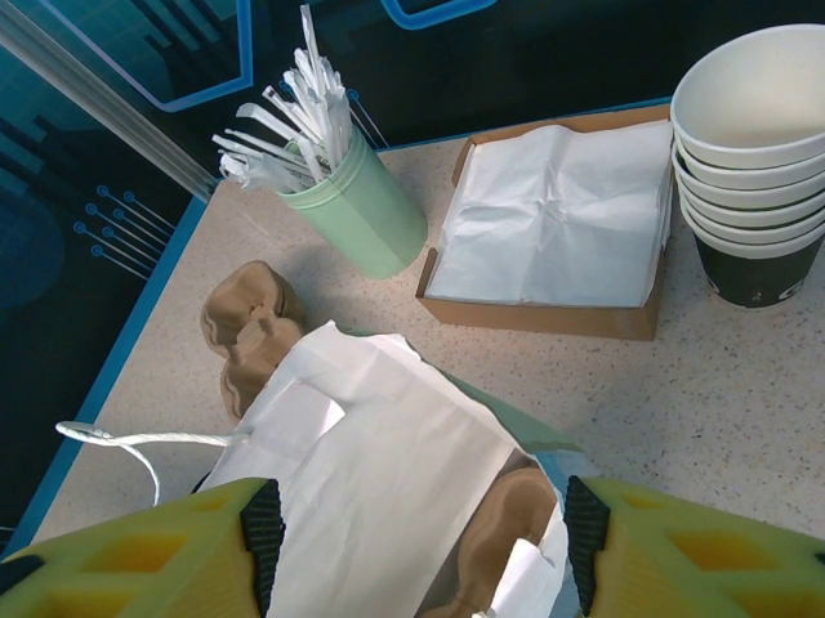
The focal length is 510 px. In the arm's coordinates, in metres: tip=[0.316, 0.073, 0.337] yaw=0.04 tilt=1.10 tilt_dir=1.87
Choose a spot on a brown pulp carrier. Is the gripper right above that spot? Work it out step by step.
Brown pulp carrier: at (502, 541)
Where the gripper would land: (644, 598)
Error right in the image ≈ -0.083 m
Error up in the image ≈ 0.037 m
Image right, in the arm's axes = (cos(yaw), sin(yaw)) = (cos(0.04), sin(0.04)) = (0.999, 0.040)
Image up, in the arm's axes = (-sin(yaw), cos(yaw)) = (-0.040, 0.999)
Move = error right · image right + error up · image up = -0.083 · (0.999, 0.040) + 0.037 · (-0.040, 0.999) = (-0.084, 0.034) m
Target = tip + move = (0.316, 0.073) + (-0.084, 0.034) = (0.232, 0.107) m
Distance to move = √((-0.084)² + 0.034²) = 0.091 m
Lined up (within 0.02 m)? 0.091 ≥ 0.02, so no
